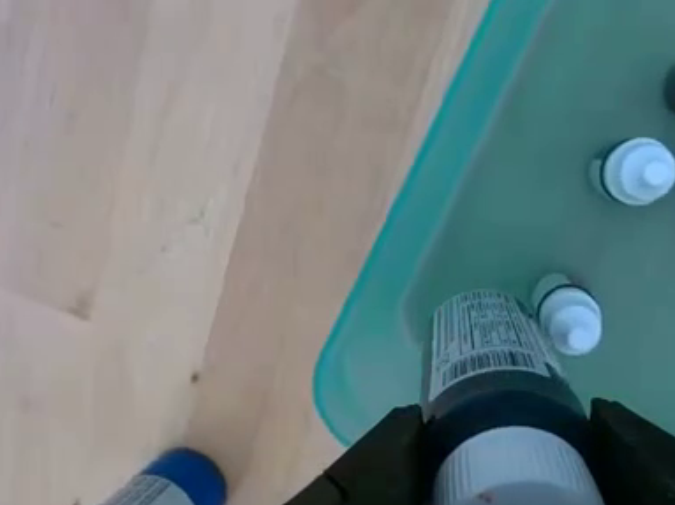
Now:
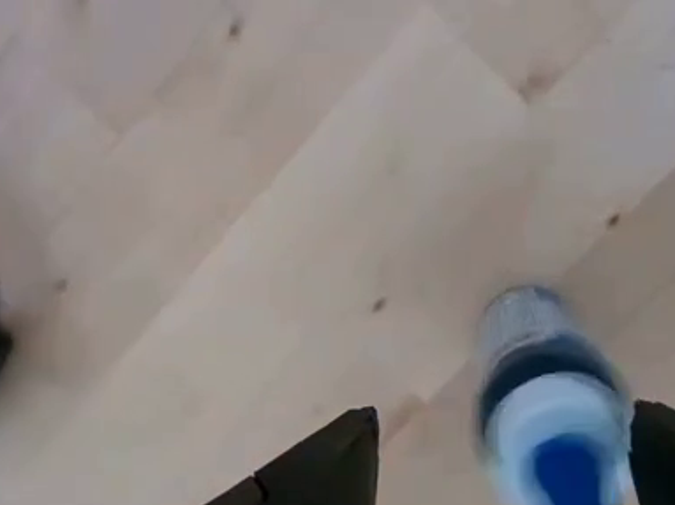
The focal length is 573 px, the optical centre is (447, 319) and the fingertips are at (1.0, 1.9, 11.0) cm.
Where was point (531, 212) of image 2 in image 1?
[136, 394]
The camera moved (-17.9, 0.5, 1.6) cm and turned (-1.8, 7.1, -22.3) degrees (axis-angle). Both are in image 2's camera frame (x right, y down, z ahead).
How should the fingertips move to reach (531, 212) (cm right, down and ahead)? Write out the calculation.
Same point in image 1: (136, 394)
Lens distortion: small
With the camera's turn undone = (136, 394) rotated by (1.8, -7.1, 22.3) degrees = (36, 234)
Parallax in x = 36 - 531 = -495 px
Pixels from centre = 36 - 447 = -411 px
Depth = (focal length · move right - pixels from centre · move ahead) / parallax = (573 · (-17.9) - (-411) · 1.6) / (-495) = (-10256.7 - (-657.6)) / (-495) = -9599.1 / (-495) = 19.4 cm
Right of the camera = (x - centre x) · depth / focal length = (531 - 447) · 19.4 / 573 = 2.8 cm
Down from the camera = (y - centre y) · depth / focal length = (212 - 319) · 19.4 / 573 = -3.6 cm
Offset = (right, down, depth) - fingertips = (2.8, -3.6, 19.4) - (1.0, 1.9, 11.0) = (1.8, -5.5, 8.4) cm
Between the fingers? no
